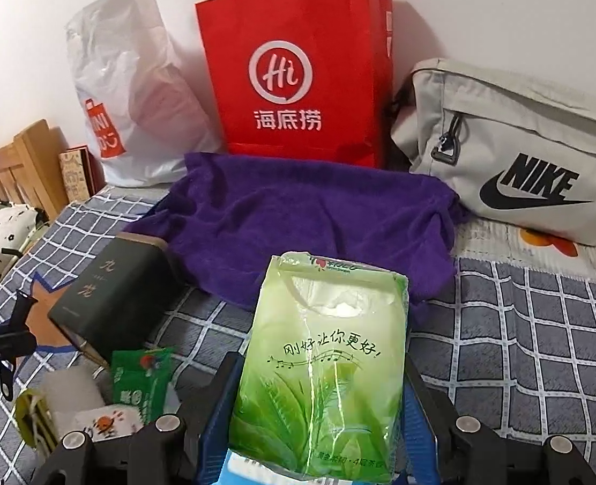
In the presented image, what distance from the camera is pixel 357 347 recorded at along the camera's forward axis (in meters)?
0.10

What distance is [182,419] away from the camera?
0.07 metres

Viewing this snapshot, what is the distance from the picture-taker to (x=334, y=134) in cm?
39.7

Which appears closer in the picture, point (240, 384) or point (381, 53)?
point (240, 384)

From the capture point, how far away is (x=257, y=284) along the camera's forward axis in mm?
262

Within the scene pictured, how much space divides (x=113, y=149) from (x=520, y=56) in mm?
607

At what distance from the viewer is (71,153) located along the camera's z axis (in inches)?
30.10

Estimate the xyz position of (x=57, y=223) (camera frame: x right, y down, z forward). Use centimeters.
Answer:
(-42.0, -4.4, 46.5)

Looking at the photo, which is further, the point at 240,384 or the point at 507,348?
the point at 507,348

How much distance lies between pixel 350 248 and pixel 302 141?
0.566 feet

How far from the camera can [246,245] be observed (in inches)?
13.86

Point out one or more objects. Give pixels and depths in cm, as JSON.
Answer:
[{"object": "red paper bag", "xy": [301, 76], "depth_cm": 36.3}, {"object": "purple towel", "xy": [311, 216], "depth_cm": 38.2}, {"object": "green tissue pack", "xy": [324, 367], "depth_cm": 9.4}, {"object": "grey Nike pouch", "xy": [526, 152], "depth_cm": 28.7}]

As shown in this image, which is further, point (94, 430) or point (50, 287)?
point (50, 287)

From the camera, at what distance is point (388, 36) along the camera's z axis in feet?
1.19

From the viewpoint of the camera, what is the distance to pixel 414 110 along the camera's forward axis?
378mm

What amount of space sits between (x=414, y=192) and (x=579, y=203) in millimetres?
206

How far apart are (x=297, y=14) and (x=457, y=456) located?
1.329 ft

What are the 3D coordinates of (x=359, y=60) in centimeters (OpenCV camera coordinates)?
(6.5, -20.6, 32.7)
